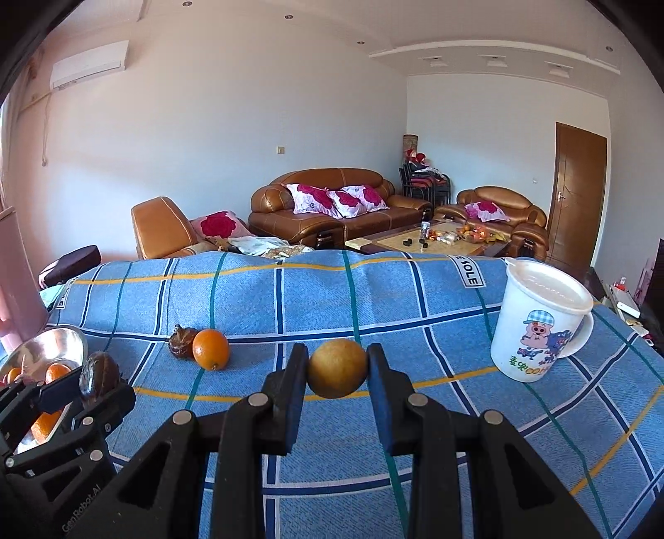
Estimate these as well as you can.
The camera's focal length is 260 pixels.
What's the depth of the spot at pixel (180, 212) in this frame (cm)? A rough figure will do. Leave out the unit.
114
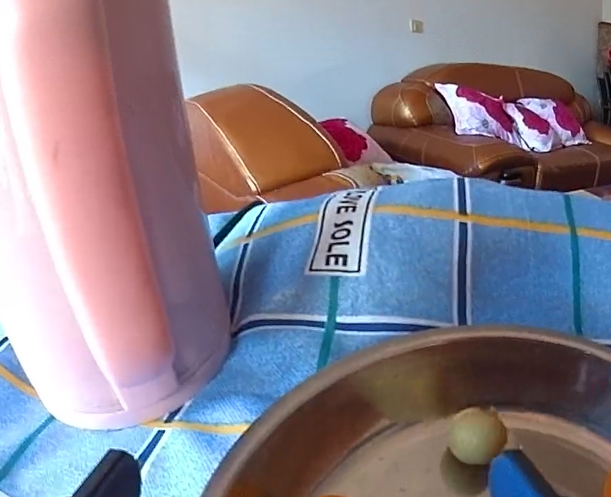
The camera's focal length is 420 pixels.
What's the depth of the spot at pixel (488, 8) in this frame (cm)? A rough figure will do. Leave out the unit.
259
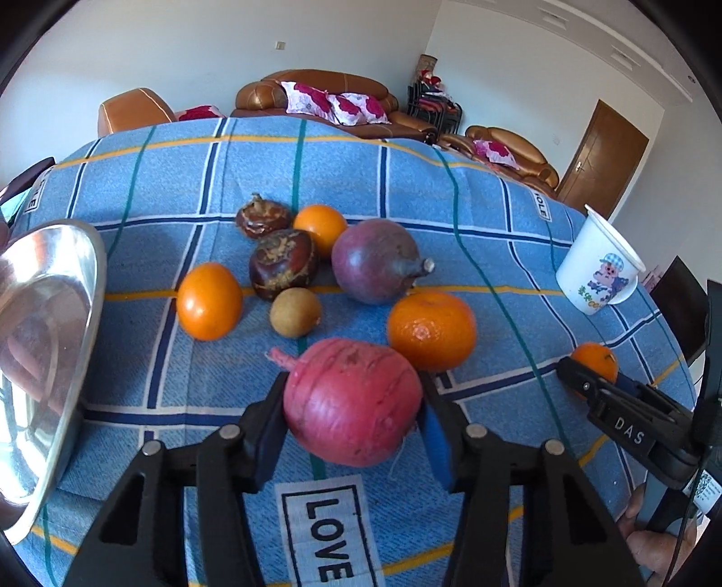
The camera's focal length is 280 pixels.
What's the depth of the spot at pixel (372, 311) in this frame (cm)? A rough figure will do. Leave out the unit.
17
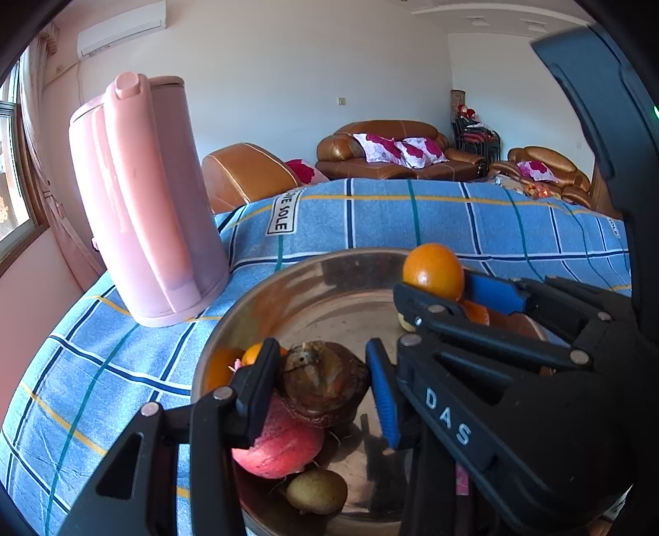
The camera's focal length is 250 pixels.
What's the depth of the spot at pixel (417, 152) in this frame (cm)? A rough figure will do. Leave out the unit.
223
